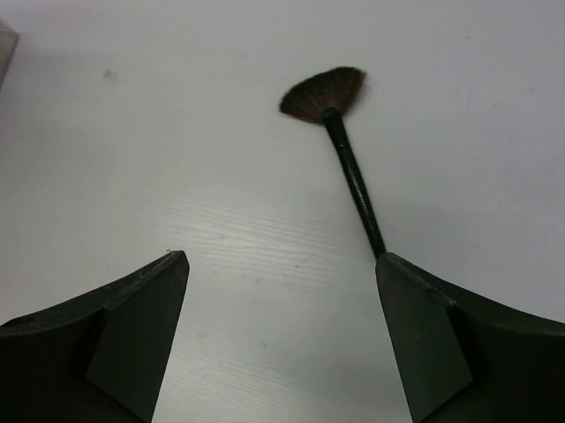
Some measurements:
Q: From this vantage point, how far off is the point at (38, 314)?
A: approximately 0.082 m
Q: i need the depth for the fan brush located at (328, 92)
A: approximately 0.311 m
Q: Please report the distance between the lens and the point at (533, 60).
A: approximately 0.309 m
Q: what depth is the point at (89, 174) at
A: approximately 0.329 m
